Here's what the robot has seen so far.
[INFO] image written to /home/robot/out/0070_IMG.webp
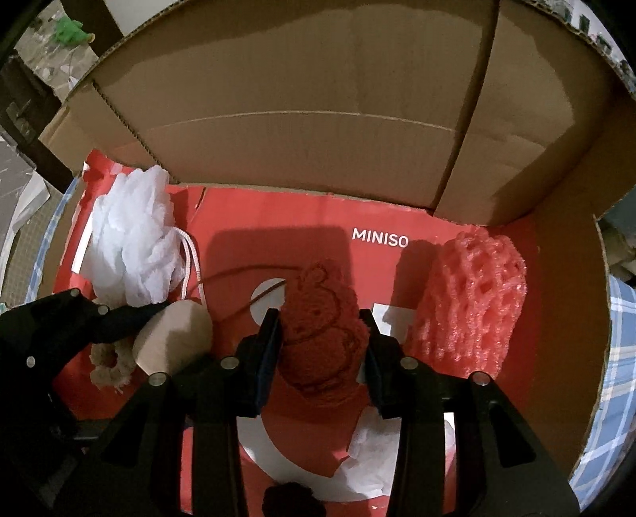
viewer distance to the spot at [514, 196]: 4 in
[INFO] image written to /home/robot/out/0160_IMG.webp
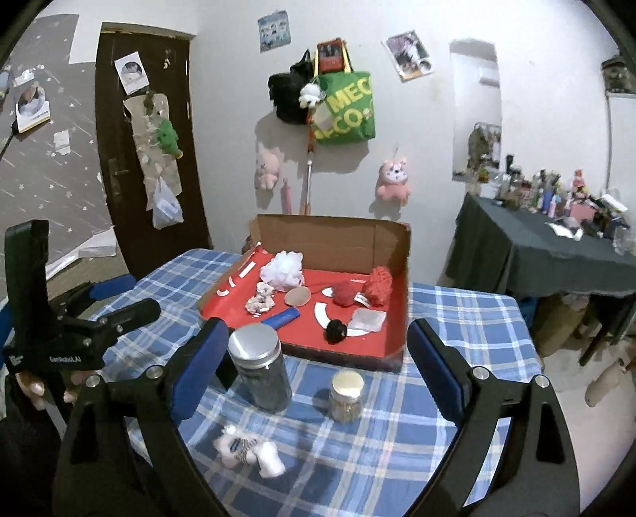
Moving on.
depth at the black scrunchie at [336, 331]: 15 in
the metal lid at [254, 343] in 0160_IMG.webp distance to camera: 10 in
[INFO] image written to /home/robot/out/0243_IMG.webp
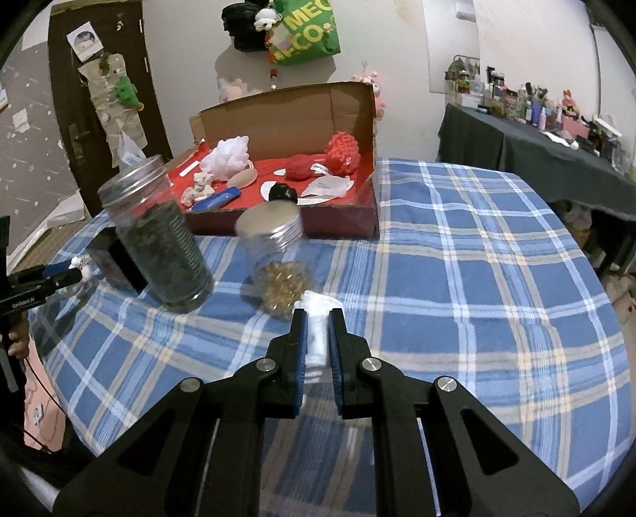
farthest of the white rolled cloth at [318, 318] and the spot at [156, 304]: The spot at [156, 304]
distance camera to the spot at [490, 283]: 7 in
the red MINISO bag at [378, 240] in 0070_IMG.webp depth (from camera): 6 in
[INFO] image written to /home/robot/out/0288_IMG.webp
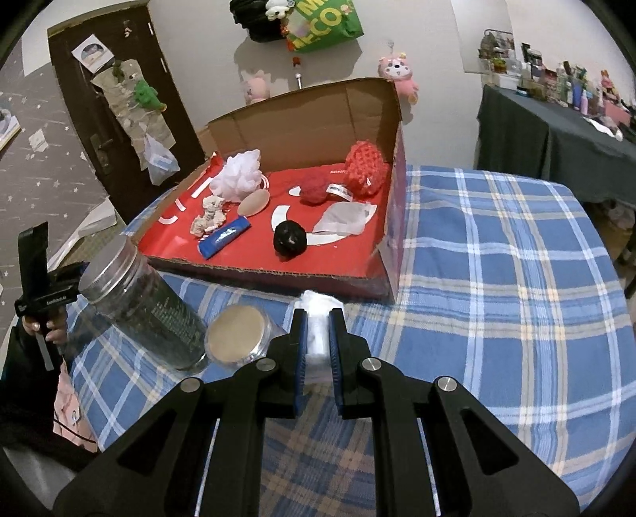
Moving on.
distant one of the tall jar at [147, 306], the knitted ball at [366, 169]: The knitted ball
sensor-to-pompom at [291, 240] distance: 9 in
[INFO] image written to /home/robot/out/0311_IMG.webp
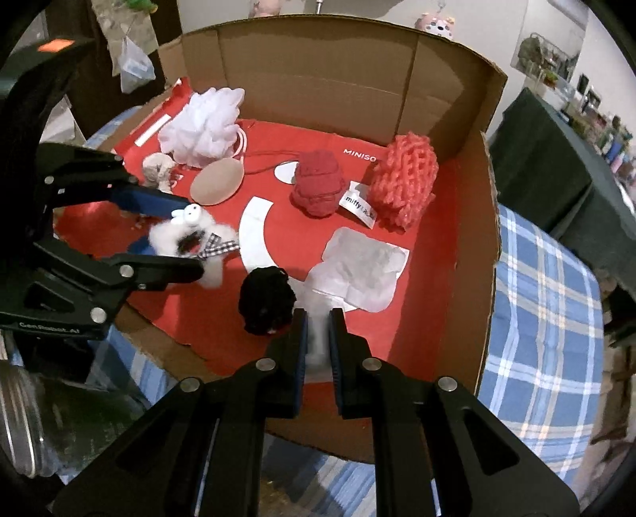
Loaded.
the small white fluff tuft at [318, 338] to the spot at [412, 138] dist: 6 in
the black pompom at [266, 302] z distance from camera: 5 in
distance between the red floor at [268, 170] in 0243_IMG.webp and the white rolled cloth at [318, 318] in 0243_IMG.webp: 14 in
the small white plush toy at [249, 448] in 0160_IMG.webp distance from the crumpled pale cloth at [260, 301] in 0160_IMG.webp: 12 in
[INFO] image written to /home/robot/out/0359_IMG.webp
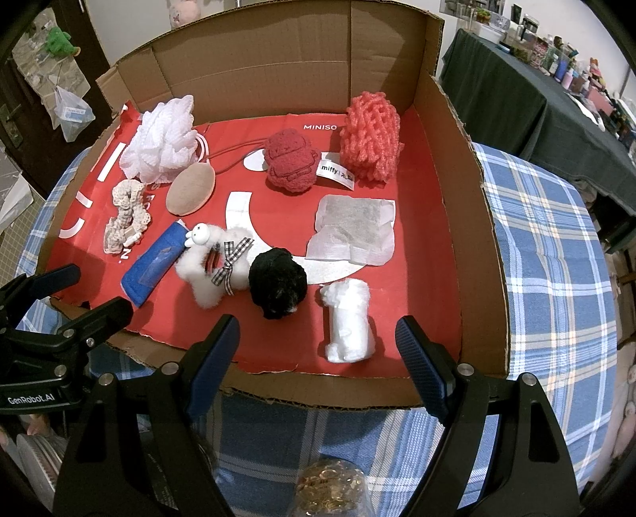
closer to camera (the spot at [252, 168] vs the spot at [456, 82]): The spot at [252, 168]
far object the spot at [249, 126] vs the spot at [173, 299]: The spot at [249, 126]
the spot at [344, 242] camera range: 6 in
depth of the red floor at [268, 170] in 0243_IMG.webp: 16 in
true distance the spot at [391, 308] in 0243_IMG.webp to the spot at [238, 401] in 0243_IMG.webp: 5 in
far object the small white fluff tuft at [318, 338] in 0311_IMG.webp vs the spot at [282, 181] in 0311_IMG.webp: The spot at [282, 181] in 0311_IMG.webp
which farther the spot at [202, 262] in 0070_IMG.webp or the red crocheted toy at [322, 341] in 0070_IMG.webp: The spot at [202, 262] in 0070_IMG.webp
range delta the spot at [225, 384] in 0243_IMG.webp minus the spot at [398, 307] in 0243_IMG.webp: -4 in
